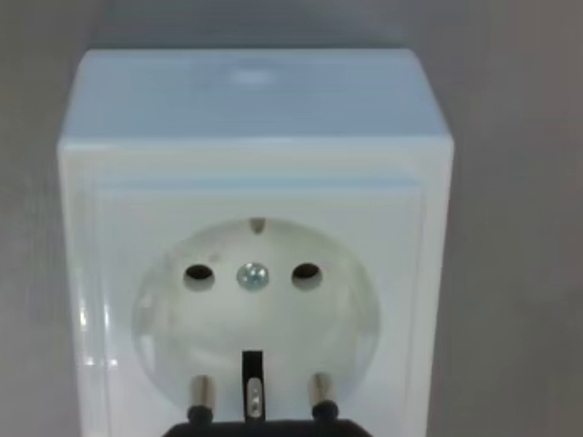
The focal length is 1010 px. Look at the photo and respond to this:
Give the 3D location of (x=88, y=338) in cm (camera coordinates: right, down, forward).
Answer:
(-3.3, 1.9, 16.4)

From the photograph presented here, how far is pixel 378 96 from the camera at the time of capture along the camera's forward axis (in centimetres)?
17.4

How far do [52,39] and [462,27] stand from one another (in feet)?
0.255

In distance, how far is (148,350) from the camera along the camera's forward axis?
0.168 metres

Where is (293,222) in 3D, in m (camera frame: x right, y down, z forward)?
(0.000, 0.001, 0.164)

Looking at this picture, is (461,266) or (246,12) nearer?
(246,12)

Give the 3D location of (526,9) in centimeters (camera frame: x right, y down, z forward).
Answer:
(4.4, -3.9, 19.7)

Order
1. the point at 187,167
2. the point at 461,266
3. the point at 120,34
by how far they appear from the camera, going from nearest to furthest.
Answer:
the point at 187,167 < the point at 120,34 < the point at 461,266

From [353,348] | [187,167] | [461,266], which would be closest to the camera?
[187,167]

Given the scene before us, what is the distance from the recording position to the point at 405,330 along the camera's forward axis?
0.167 meters

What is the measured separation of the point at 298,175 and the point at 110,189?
0.028 meters

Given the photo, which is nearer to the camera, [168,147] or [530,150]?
[168,147]

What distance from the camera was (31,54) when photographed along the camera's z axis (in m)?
0.194

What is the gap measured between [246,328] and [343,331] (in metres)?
0.019

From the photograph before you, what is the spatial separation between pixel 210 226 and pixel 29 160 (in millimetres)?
64

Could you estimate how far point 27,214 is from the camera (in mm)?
208

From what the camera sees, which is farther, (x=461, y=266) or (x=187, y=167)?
(x=461, y=266)

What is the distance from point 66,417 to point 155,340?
0.070 metres

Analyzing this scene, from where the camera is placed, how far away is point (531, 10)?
0.197 meters

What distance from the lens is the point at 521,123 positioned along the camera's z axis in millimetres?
206

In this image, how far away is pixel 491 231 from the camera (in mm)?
216

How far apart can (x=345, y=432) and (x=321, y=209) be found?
0.043 m

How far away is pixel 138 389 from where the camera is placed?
0.168 meters
